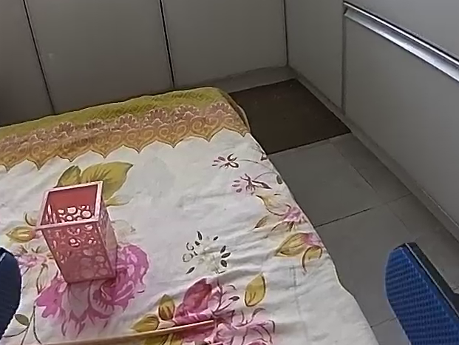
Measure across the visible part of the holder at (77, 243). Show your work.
Physical span: about 12.8 cm
Edges: (64, 185), (89, 283)
Apparent span = sqrt((89 - 64)^2 + (283 - 185)^2) = 101 px
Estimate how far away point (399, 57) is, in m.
0.912
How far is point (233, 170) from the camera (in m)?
0.711
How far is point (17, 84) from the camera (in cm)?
135.3
